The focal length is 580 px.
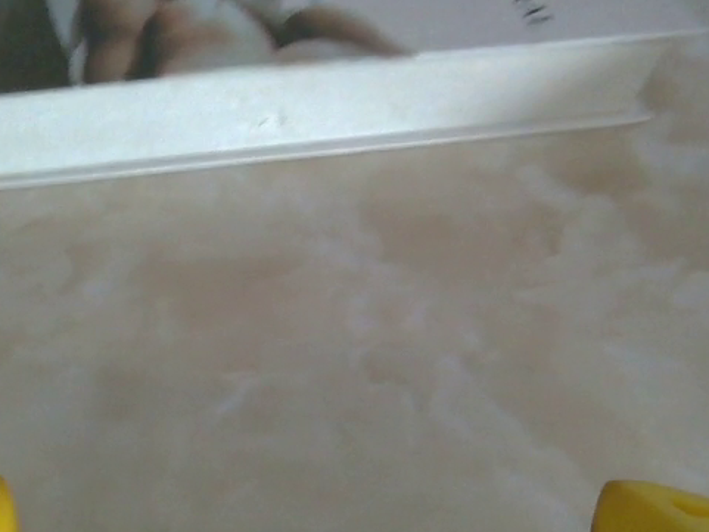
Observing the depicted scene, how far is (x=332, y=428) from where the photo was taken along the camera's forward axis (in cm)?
16.2

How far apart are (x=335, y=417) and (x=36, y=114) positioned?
0.452ft

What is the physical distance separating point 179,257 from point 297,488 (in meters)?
0.087

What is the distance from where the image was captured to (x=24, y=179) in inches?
7.99

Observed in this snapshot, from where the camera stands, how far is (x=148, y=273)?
187 mm

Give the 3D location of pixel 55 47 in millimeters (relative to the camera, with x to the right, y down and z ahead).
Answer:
(-102, -74, 191)

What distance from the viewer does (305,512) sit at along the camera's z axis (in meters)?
0.148

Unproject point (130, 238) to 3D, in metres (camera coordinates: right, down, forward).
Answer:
(-0.077, -0.010, 0.195)

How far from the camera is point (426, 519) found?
15.0 centimetres

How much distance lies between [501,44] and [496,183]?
4.7cm

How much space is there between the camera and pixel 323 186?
0.214 metres

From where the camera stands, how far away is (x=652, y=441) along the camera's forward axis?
6.58 inches

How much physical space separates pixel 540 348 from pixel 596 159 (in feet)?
0.292

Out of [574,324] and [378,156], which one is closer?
[574,324]

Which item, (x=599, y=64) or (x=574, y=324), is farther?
(x=599, y=64)

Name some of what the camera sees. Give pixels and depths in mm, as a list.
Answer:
- white book [279,123]: 206 mm

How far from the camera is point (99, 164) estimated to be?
0.205m

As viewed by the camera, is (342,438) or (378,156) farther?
(378,156)
